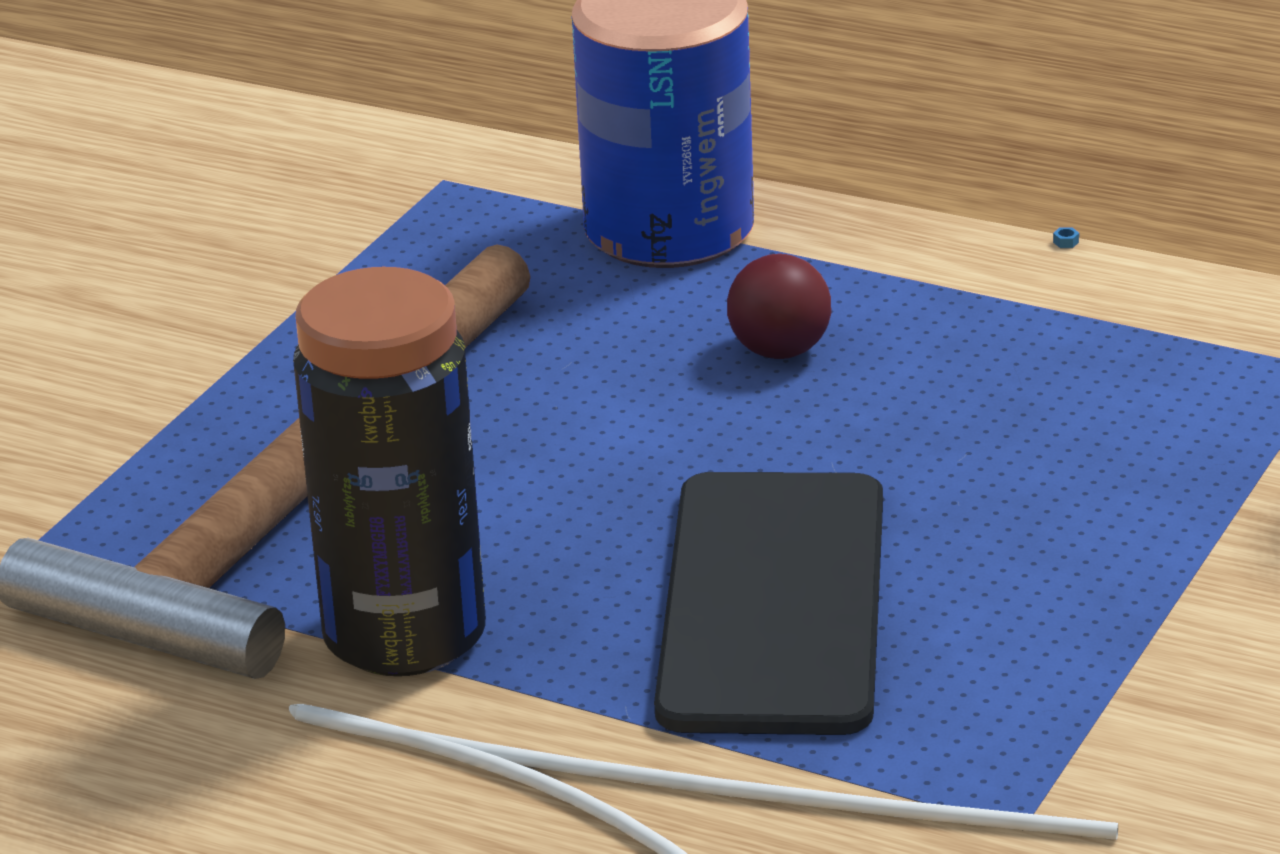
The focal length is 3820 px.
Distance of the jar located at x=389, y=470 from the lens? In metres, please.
1.33 metres
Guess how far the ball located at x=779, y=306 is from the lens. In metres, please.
1.54 metres
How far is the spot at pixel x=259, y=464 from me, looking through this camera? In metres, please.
1.47 metres
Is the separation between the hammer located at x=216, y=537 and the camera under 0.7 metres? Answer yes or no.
No
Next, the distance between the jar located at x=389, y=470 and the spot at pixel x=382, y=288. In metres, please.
0.06 metres
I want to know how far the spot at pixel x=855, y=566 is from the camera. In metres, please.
1.42 metres
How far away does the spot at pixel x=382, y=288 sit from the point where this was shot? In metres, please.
1.34 metres
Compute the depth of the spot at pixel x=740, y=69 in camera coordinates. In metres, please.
1.60 metres
